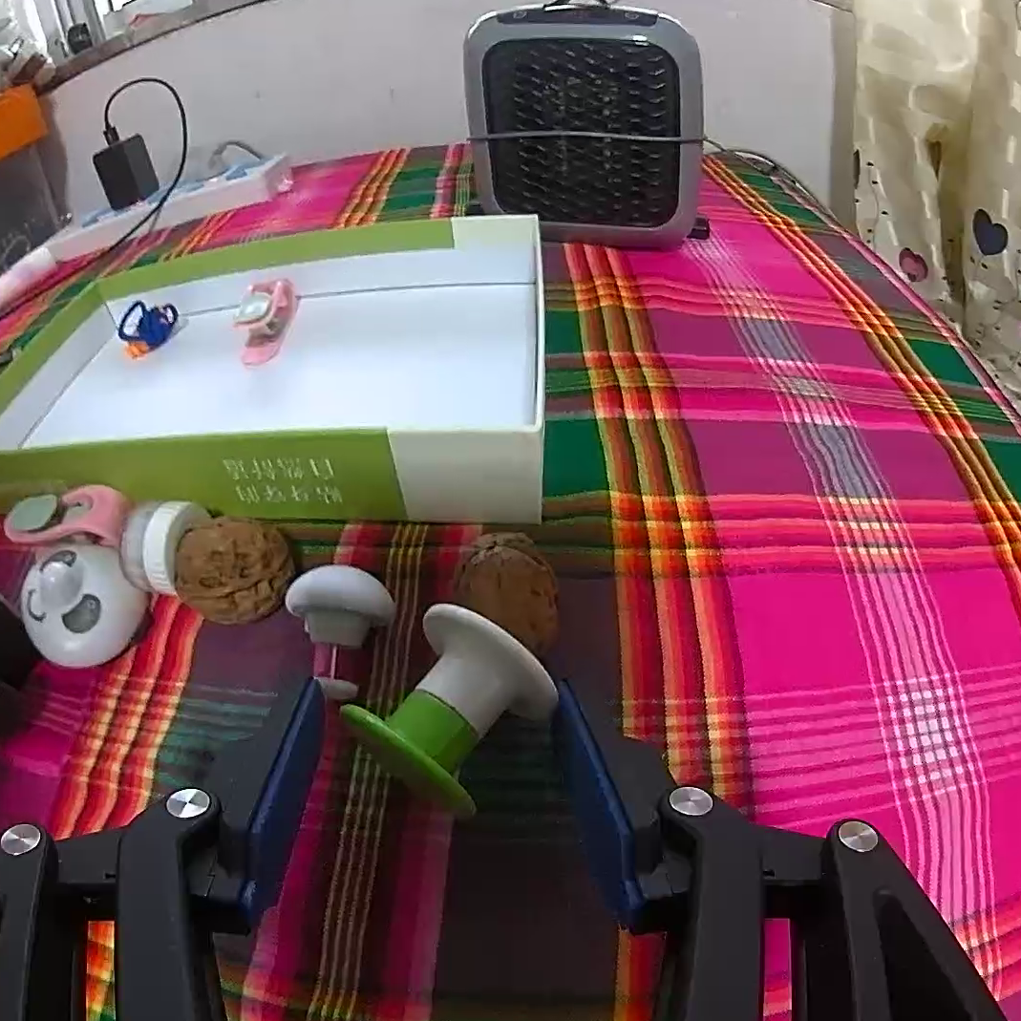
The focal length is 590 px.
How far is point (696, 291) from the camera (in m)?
0.236
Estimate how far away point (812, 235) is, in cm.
28.4
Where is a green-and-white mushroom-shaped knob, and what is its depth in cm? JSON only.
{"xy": [464, 702], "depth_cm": 10.8}
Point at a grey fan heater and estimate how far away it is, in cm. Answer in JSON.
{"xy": [586, 138], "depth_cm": 22.1}
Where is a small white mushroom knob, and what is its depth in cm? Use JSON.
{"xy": [337, 613], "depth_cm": 13.1}
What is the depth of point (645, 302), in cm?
23.1
